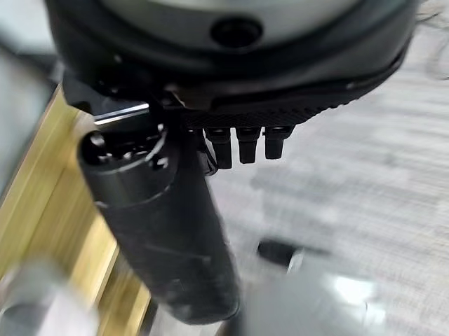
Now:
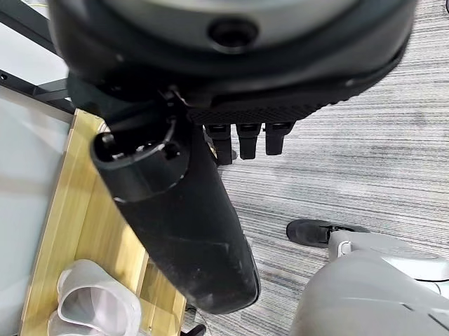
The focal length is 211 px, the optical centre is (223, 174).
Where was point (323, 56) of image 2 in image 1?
on the gripper
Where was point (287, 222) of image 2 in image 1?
[261, 238]
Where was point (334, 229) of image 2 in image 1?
[304, 250]
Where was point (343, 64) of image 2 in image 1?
on the gripper
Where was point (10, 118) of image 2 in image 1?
out of view
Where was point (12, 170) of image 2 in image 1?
out of view
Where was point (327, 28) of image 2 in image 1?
on the gripper
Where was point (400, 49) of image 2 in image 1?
on the gripper
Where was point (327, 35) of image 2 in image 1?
on the gripper
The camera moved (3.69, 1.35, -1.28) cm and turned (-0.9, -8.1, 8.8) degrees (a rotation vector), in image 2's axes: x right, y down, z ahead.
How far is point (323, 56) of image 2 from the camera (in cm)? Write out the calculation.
Match in image 1: it moves with the camera, so can't triangulate
Depth by eye ≈ 4.7 cm
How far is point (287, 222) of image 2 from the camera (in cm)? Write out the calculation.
Match in image 1: (261, 238)
Lens distortion: small
With the camera's turn undone = (261, 238) rotated by (0.9, 8.1, -8.8) degrees = (302, 228)
Disparity in x = 302 - 287 = 15 px
Pixels from centre = 302 - 223 = 79 px
Depth = (focal length * move right - pixels from centre * move ahead) / disparity = (211 * 3.69 - 79 * (-1.28)) / 15 = (778.59 - (-101.12)) / 15 = 879.71 / 15 = 58.6 cm
